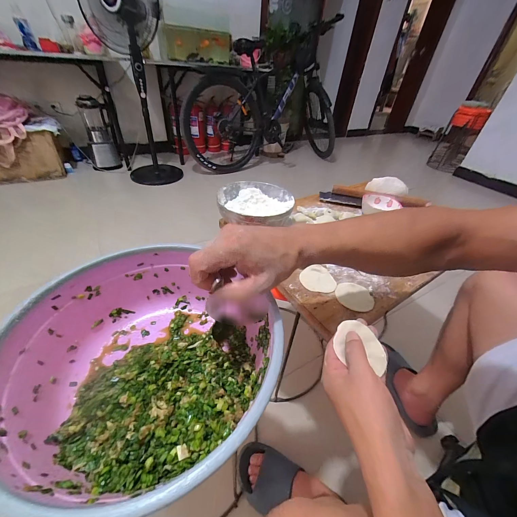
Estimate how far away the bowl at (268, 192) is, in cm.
54.4
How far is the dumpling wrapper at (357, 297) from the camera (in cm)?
42.4
